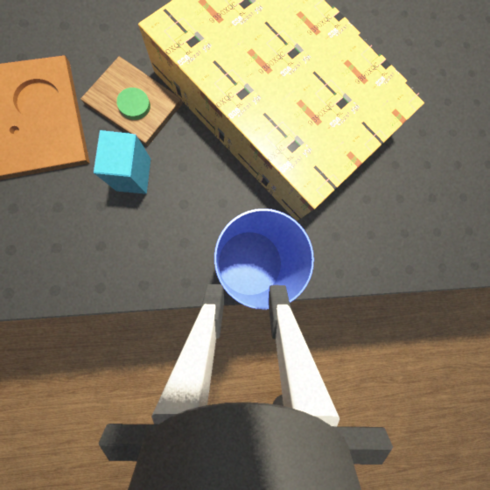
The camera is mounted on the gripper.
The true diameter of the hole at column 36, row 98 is 4.8 centimeters.
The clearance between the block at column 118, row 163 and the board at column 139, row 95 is 1.5 centimeters.
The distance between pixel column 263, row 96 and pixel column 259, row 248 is 15.7 centimeters.
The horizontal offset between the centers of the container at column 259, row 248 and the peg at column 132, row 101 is 22.4 centimeters.
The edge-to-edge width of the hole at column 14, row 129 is 1.0 centimeters.
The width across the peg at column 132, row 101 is 3.5 centimeters.
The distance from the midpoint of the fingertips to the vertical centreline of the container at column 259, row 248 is 3.0 centimeters.
